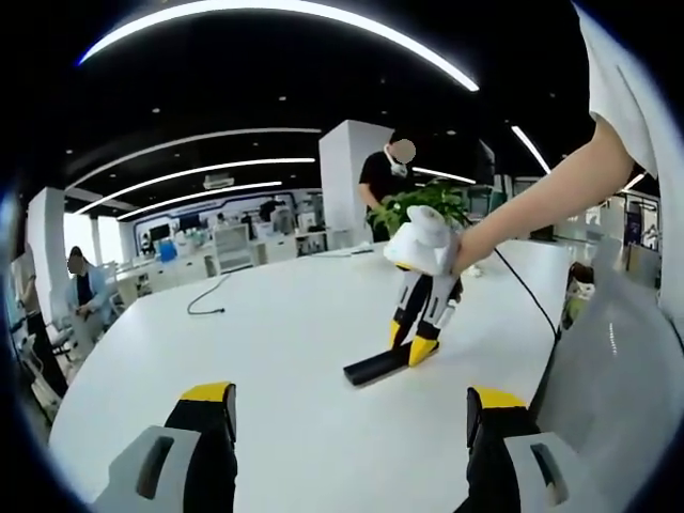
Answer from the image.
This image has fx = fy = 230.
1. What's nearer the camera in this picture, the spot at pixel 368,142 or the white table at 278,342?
the white table at 278,342
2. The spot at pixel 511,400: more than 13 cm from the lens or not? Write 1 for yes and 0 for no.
0
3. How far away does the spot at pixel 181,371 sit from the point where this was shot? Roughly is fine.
29 cm
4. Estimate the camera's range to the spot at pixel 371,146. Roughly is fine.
291 cm
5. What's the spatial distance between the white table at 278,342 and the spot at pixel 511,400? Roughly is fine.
39 cm
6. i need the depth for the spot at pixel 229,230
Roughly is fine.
217 cm
